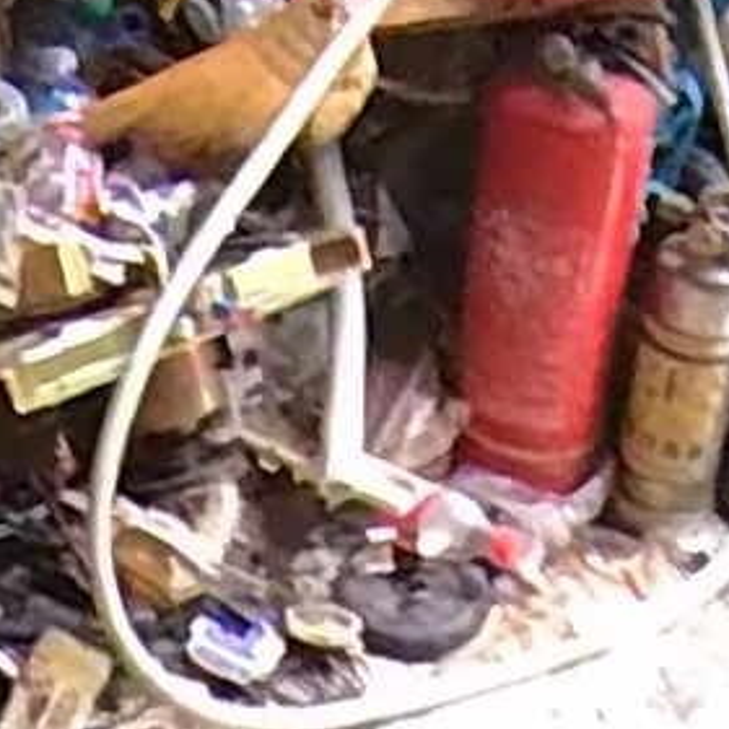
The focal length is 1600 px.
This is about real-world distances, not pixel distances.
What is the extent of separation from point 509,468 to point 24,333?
0.51 metres

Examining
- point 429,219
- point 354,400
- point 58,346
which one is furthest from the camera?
point 429,219

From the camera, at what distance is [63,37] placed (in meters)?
1.40

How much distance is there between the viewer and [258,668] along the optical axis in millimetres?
1333

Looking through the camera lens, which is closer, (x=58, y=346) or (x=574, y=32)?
(x=58, y=346)

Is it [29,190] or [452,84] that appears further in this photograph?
[452,84]

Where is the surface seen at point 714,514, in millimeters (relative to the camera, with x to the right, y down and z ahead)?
(321, 136, 1538)

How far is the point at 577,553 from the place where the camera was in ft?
4.92

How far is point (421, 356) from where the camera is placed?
4.922 feet

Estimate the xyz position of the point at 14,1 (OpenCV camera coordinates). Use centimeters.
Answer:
(-29.1, -30.2, 129.6)

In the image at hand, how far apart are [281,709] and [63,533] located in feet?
0.74

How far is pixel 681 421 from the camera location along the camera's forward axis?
1.48m

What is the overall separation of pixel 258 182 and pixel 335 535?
335 millimetres

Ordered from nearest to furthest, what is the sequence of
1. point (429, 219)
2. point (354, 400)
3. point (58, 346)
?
1. point (58, 346)
2. point (354, 400)
3. point (429, 219)

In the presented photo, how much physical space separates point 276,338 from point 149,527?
0.23m

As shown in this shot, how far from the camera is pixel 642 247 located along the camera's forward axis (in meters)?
1.44

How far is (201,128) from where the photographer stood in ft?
4.43

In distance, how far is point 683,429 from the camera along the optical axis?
58.32 inches

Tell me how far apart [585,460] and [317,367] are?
262 millimetres

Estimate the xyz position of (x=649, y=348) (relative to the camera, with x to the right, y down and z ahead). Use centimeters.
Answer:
(24.7, -1.5, 143.2)

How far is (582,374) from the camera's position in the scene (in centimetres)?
148.6

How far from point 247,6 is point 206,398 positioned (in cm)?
38.0
